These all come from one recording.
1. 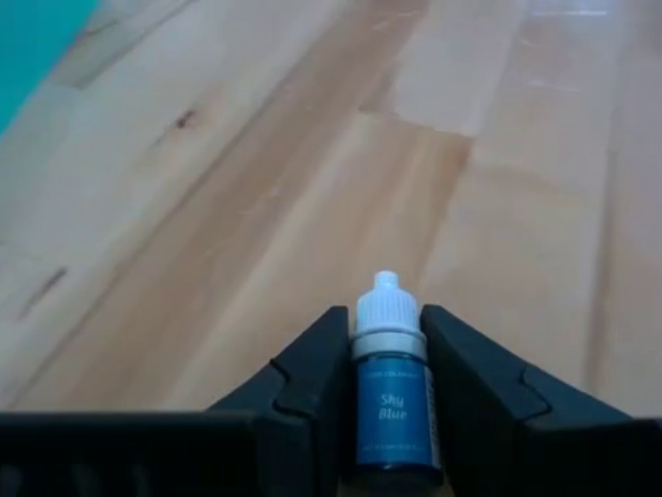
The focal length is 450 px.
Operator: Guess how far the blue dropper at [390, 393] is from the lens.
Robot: about 0.073 meters
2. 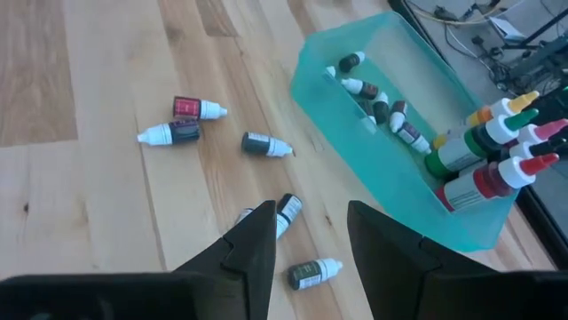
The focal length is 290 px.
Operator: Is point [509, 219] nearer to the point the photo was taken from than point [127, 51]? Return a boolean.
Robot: false
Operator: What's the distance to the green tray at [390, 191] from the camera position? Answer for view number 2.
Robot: about 0.285 meters
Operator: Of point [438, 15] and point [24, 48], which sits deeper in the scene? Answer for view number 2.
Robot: point [438, 15]
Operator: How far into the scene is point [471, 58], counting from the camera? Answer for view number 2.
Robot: about 2.442 meters
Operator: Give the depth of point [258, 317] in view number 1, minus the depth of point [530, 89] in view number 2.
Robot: -2.334 meters
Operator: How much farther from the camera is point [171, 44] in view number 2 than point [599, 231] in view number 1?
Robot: 0.217 meters
